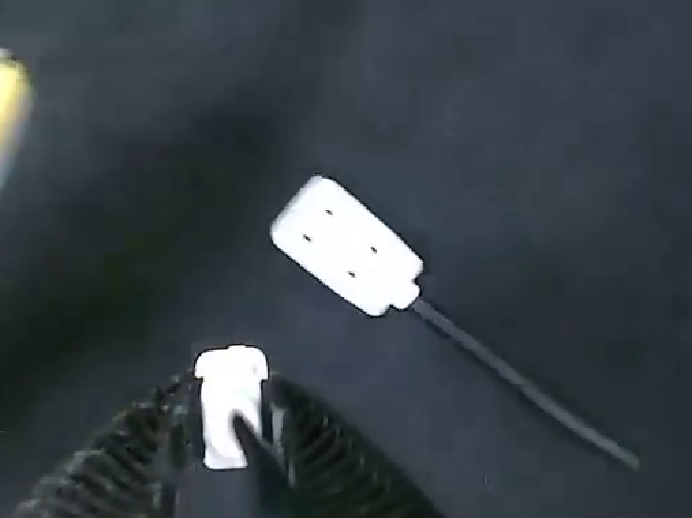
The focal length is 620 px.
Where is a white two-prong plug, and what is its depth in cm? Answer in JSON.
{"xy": [232, 385], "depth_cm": 12.9}
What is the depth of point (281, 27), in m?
0.222
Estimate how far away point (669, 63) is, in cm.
22.1
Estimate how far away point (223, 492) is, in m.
0.267
